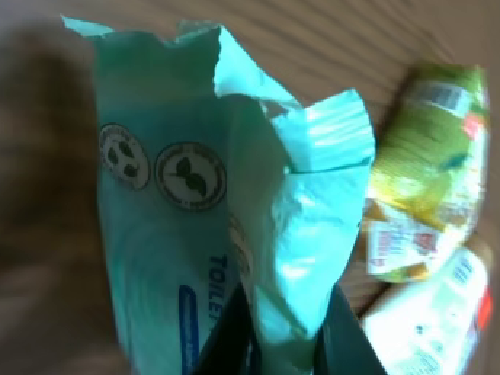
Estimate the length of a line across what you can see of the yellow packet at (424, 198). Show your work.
True size ≈ 13.4 cm
Endpoints: (410, 279), (448, 65)
Size in the image = √((448 − 410)² + (279 − 65)²) = 217 px
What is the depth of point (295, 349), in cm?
7.1
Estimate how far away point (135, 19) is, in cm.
13.5
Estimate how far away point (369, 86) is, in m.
0.262
